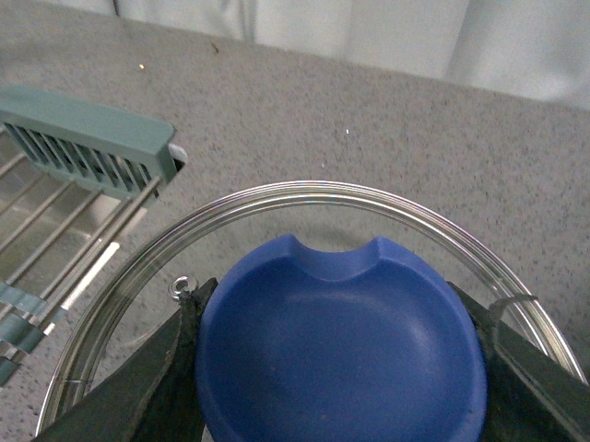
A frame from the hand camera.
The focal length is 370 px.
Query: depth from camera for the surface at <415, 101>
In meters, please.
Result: 0.330 meters
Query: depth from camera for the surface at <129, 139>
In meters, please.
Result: 0.297 meters
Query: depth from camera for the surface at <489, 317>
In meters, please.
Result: 0.082 meters
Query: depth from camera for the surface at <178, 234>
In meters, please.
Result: 0.143 meters
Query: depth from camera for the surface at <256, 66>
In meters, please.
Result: 0.372 meters
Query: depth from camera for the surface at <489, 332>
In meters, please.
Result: 0.078 meters
